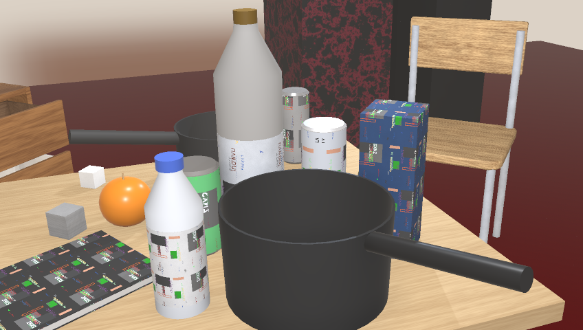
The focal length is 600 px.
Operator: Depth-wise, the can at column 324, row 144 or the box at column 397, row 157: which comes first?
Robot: The box is closest.
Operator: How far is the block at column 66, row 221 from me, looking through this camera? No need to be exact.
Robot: About 83 cm.
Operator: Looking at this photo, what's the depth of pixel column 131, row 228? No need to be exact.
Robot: 87 cm, roughly.
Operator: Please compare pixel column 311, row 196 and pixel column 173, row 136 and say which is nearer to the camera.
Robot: Looks like pixel column 311, row 196.
